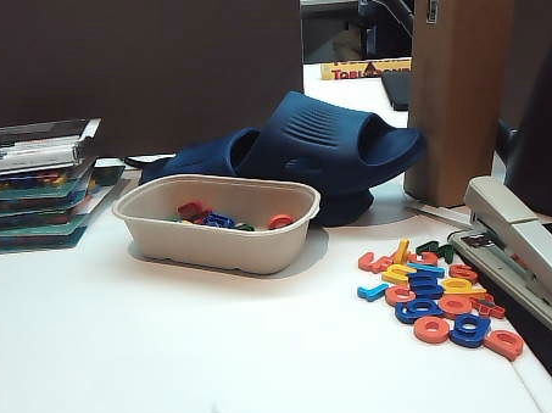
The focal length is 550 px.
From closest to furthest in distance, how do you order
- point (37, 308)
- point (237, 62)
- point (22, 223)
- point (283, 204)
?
point (37, 308) < point (283, 204) < point (22, 223) < point (237, 62)

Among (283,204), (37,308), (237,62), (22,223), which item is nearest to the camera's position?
(37,308)

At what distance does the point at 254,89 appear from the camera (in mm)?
710

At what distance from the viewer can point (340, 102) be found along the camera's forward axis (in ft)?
3.40

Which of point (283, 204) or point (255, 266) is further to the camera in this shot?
point (283, 204)

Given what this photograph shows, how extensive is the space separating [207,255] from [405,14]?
0.36 metres

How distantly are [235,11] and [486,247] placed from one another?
403mm

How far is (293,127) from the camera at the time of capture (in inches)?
21.35

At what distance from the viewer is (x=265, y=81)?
2.316 feet

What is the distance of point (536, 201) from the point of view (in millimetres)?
561

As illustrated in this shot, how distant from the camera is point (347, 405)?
0.33 metres

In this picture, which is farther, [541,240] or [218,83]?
[218,83]

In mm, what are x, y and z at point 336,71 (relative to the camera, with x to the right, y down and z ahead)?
(135, -299, 1243)

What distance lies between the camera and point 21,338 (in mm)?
418

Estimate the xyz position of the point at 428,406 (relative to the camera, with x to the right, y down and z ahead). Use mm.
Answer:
(90, 119, 323)

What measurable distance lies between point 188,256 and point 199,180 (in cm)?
10.6

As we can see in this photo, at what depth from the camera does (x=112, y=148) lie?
0.73m

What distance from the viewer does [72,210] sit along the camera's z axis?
587 millimetres

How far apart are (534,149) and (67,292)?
46.3 centimetres

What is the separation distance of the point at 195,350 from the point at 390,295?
155mm

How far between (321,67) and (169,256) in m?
0.91

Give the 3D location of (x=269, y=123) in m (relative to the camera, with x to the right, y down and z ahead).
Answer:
(-0.006, -0.080, 0.543)
